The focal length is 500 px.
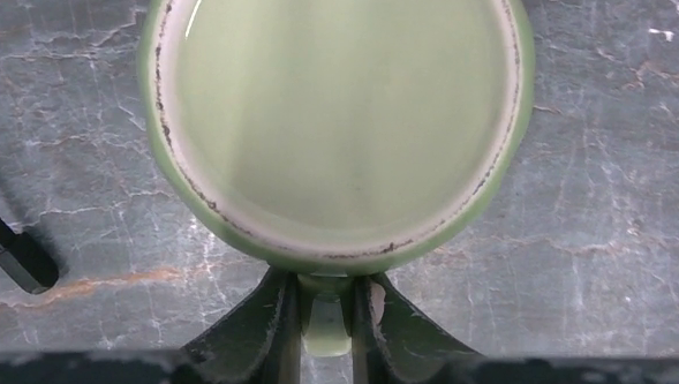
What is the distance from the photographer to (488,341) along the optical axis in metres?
0.203

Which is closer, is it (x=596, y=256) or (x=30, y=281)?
(x=30, y=281)

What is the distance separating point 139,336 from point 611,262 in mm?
190

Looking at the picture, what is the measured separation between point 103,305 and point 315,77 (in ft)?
0.481

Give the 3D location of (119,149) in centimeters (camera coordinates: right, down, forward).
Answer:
(-8.1, -1.5, 18.2)

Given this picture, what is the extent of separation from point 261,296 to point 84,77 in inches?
4.80

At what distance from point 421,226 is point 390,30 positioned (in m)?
0.038

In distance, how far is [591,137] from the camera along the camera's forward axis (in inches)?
7.50

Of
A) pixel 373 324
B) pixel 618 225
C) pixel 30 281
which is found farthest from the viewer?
pixel 618 225

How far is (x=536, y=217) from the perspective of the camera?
7.67 inches

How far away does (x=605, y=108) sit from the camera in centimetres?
18.9

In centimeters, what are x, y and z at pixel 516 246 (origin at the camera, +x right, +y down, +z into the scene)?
(6.9, 2.1, 19.6)

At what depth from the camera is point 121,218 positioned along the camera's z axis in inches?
7.32

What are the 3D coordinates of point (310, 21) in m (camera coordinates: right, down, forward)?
(-0.005, -0.031, 0.092)

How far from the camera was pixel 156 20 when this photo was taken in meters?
0.092

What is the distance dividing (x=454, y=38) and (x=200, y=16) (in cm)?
4.8

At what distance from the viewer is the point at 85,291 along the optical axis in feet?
0.623

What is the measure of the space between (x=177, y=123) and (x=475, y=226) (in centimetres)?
13.3

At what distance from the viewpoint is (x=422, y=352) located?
3.03 inches

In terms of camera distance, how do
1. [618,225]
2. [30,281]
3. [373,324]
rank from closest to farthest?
1. [373,324]
2. [30,281]
3. [618,225]

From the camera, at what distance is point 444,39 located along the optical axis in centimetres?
9.4

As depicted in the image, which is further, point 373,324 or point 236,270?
point 236,270

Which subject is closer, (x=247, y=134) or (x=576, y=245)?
(x=247, y=134)
